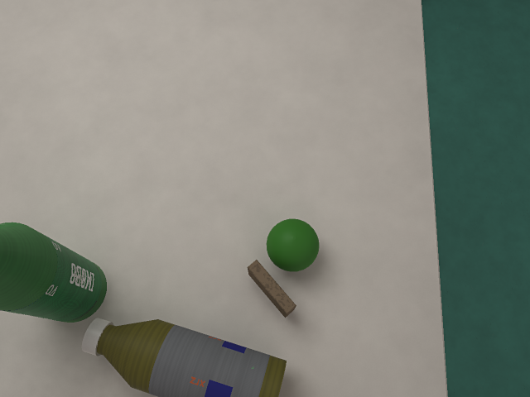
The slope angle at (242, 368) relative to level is 26°.
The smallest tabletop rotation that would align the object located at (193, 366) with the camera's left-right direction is 17°.
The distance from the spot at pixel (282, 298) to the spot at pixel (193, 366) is 9.5 cm.
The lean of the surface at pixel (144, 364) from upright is 76°.
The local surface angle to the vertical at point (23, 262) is 27°.
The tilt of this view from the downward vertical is 21°.
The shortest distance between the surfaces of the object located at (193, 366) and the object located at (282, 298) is 3.7 cm.
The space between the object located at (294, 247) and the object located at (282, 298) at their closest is 1.2 cm.
